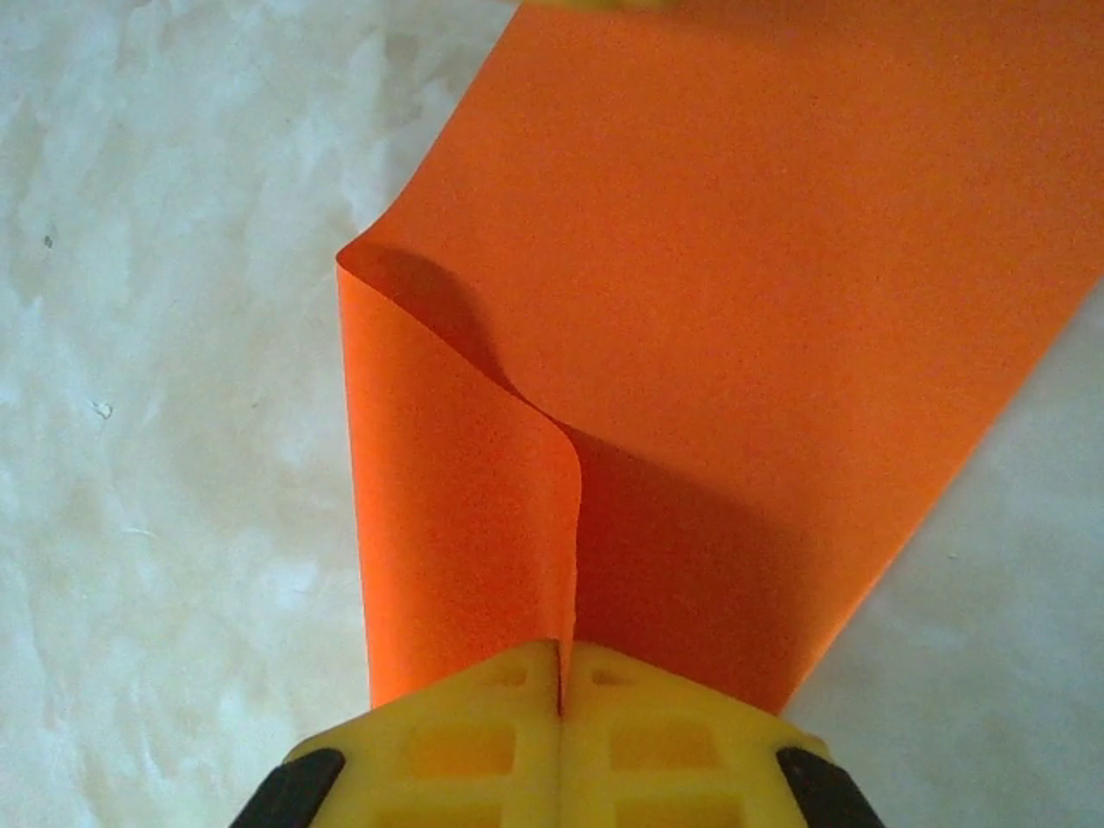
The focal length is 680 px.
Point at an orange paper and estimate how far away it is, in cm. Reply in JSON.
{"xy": [768, 245], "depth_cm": 9.2}
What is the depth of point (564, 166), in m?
0.108
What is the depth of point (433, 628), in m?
0.103
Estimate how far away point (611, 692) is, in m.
0.075
